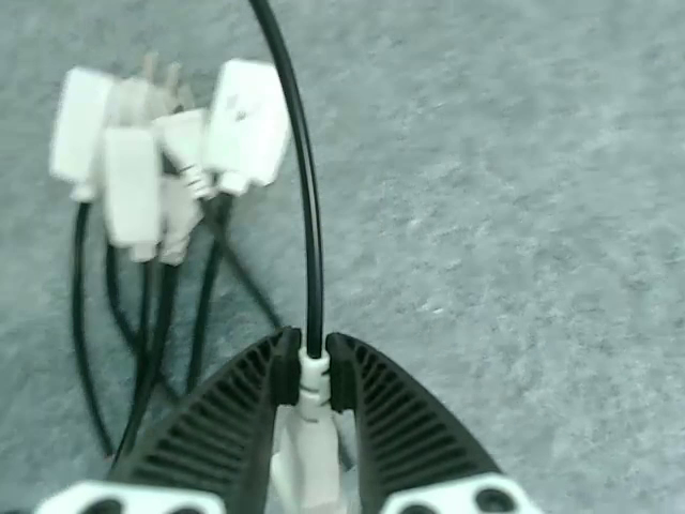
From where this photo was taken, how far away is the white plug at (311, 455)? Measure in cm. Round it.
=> It's roughly 13 centimeters from the lens.
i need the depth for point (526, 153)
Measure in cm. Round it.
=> About 20 centimeters.
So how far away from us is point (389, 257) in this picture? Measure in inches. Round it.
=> Its depth is about 8 inches.
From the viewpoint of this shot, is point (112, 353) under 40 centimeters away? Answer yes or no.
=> yes
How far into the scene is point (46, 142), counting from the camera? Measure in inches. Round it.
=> The depth is 10 inches.
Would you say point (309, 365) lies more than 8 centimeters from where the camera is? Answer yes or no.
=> yes
